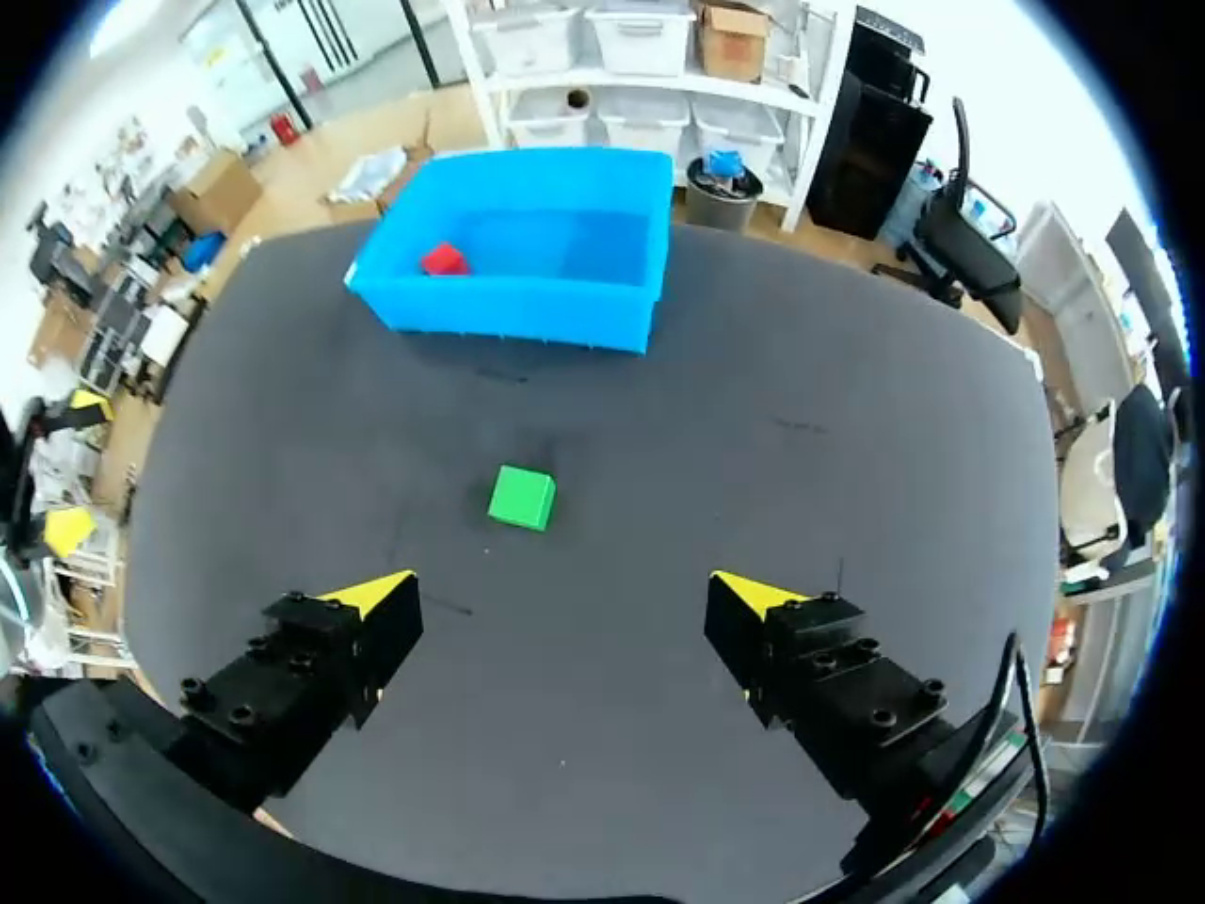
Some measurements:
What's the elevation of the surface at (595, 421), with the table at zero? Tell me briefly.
Relative to the table, the height of the surface at (595, 421) is 0.000 meters.
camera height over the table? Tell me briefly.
The lens's height over the table is 0.240 meters.
